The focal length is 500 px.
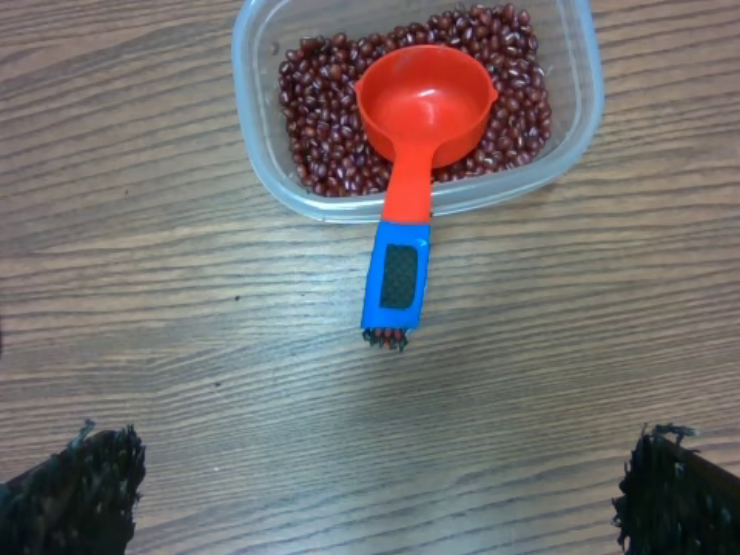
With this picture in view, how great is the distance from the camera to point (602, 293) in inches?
11.22

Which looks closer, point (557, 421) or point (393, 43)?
point (393, 43)

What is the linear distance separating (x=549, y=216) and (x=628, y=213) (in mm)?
46

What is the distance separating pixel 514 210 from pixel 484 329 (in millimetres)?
71

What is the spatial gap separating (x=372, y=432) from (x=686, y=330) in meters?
0.192

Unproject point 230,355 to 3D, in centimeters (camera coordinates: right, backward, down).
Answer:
(-8.1, -29.6, 4.5)

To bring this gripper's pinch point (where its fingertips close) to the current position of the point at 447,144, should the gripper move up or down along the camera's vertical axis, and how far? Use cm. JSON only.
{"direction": "up", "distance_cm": 9.5}

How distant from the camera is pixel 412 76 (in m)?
0.259

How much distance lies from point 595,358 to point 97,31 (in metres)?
0.351

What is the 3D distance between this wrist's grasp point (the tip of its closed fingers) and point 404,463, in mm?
209

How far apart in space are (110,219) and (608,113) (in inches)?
11.77

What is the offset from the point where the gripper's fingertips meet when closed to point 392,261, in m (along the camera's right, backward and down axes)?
(0.006, -0.104, -0.041)

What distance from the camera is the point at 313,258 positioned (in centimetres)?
29.3

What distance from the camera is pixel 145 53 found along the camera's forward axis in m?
0.299

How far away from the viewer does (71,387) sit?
300mm

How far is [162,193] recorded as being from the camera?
29.8 centimetres

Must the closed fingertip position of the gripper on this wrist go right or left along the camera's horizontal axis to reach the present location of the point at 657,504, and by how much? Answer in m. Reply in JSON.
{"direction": "right", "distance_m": 0.046}

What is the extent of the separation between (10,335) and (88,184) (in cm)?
10.1

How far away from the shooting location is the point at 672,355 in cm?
28.3

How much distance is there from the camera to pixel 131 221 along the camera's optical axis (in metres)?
0.299

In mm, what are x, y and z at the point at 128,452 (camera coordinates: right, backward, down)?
(-43, -92, 32)

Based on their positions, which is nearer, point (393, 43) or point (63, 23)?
point (393, 43)

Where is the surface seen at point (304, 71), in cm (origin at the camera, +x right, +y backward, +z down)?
(-3.4, -26.3, -10.8)

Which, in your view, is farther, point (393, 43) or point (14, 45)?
point (14, 45)

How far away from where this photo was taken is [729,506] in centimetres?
6.7
